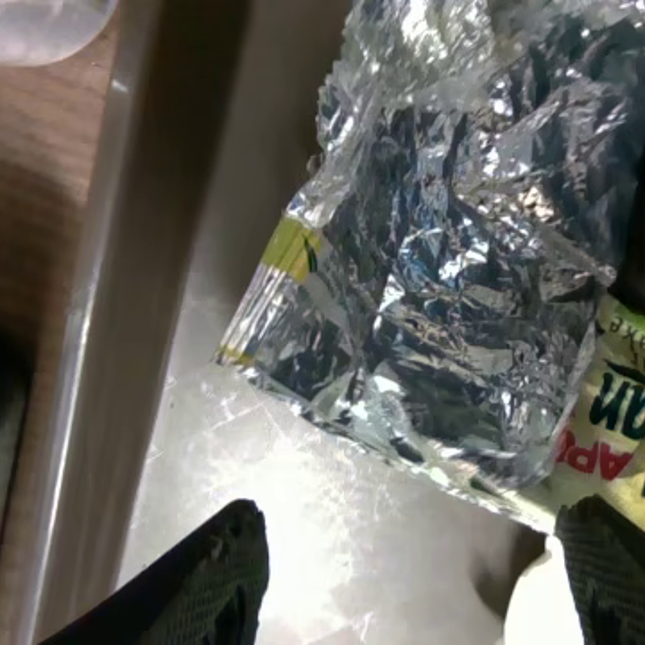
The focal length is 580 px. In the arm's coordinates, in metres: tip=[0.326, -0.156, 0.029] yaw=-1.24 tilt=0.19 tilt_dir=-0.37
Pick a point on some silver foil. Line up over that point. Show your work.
Silver foil: pixel (412, 325)
Going straight down, the gripper lands at: (387, 428)
Error right in the picture ≈ 0.000 m
Error up in the picture ≈ 0.037 m
Picture right, in the arm's axes = (cos(yaw), sin(yaw)) = (cos(-1.24), sin(-1.24)) = (0.325, -0.946)
Picture up, in the arm's axes = (-sin(yaw), cos(yaw)) = (0.946, 0.325)
Move = error right × picture right + error up × picture up = 0.000 × (0.325, -0.946) + 0.037 × (0.946, 0.325) = (0.035, 0.012) m
Target = tip + move = (0.326, -0.156) + (0.035, 0.012) = (0.361, -0.144) m
Length of the move = √(0.035² + 0.012²) = 0.037 m
Already lined up (within 0.02 m)? 0.037 ≥ 0.02, so no
